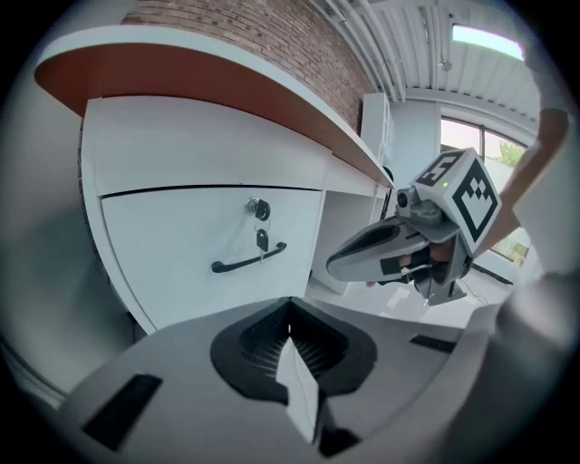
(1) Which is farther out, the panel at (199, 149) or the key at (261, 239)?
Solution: key
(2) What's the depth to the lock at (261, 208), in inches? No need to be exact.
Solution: 6
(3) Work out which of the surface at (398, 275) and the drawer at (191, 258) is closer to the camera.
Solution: surface at (398, 275)
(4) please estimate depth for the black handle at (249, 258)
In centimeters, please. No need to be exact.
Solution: 19
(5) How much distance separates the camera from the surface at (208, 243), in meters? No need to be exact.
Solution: 0.14
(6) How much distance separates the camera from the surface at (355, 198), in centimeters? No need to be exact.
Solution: 68
